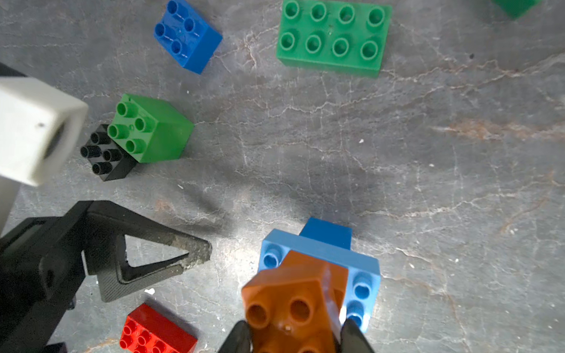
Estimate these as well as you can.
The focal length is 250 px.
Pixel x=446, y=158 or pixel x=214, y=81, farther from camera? Pixel x=214, y=81
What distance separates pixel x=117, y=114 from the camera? 18.0 centimeters
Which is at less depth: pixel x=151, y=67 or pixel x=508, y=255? Pixel x=508, y=255
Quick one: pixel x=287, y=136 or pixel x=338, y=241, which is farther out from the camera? Pixel x=287, y=136
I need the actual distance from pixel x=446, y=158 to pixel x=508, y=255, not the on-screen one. 7.0 centimeters
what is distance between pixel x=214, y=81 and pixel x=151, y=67 5.7 centimeters
